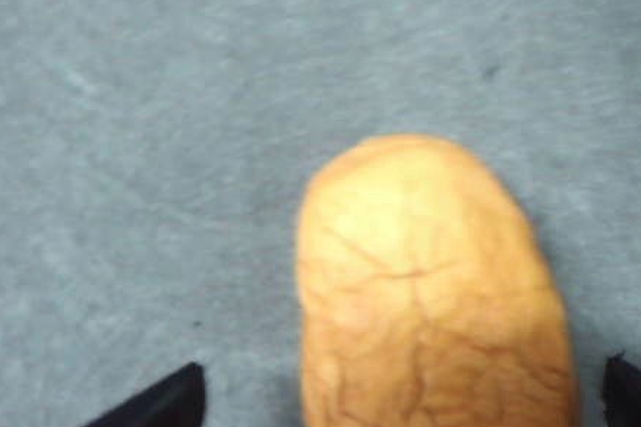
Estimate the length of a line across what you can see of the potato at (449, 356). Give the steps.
Physical size: about 5.2 cm
Opposite edges: (302, 362), (568, 352)
Apparent size = sqrt((568 - 302)^2 + (362 - 352)^2) = 266 px
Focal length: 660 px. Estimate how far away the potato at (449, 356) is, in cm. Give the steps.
Depth = focal length * physical size / apparent size = 660 * 5.2 / 266 = 12.9 cm
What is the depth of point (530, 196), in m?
0.164
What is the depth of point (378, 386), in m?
0.119
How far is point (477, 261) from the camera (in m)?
0.126
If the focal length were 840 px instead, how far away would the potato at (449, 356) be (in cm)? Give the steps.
Depth = focal length * physical size / apparent size = 840 * 5.2 / 266 = 16.4 cm
